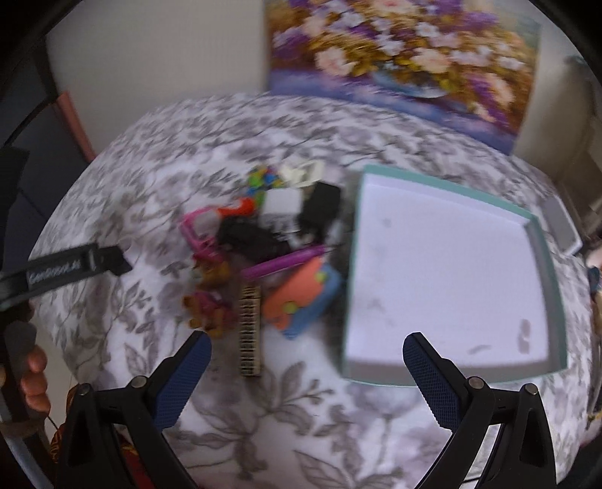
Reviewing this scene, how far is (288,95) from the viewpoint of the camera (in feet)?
1.425

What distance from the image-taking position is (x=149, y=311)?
0.668 ft

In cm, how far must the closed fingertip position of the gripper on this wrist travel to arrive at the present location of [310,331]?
6.6

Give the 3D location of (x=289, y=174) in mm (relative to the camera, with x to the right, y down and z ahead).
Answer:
(-18, -105, 255)

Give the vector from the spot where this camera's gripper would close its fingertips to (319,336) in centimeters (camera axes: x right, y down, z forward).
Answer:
(1.1, 2.4, 6.1)

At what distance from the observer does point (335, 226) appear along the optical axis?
24.4 centimetres

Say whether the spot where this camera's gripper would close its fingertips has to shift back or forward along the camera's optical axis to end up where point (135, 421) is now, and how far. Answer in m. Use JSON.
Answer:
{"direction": "back", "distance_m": 0.088}

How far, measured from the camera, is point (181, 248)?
0.240 meters

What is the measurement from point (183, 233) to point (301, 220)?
14.4 centimetres

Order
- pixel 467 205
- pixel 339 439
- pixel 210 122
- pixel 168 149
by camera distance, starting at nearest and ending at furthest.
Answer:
pixel 339 439
pixel 467 205
pixel 168 149
pixel 210 122

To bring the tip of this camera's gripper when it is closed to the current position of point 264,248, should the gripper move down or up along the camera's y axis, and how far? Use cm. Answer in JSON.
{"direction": "up", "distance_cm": 5.1}

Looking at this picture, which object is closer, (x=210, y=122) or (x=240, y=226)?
(x=240, y=226)

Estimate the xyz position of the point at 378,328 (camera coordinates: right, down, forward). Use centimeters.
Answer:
(6.3, 5.5, 18.8)

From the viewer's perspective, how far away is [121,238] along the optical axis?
25.5 centimetres

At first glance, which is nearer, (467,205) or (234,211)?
(234,211)

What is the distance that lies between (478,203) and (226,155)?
1.232ft

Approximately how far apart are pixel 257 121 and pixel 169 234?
278 mm

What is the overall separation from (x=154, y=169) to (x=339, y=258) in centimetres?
36.2

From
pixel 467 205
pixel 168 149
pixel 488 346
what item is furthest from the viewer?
pixel 168 149

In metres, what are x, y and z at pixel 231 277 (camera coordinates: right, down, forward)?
(-0.072, 0.012, 0.220)

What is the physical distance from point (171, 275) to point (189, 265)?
0.025 metres

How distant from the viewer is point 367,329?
18.8 cm

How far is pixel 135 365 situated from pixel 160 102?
32.71 inches

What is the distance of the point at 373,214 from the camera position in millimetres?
246

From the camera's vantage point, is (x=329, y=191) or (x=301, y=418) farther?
(x=329, y=191)

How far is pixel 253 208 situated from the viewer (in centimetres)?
24.8

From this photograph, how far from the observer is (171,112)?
1.564 feet
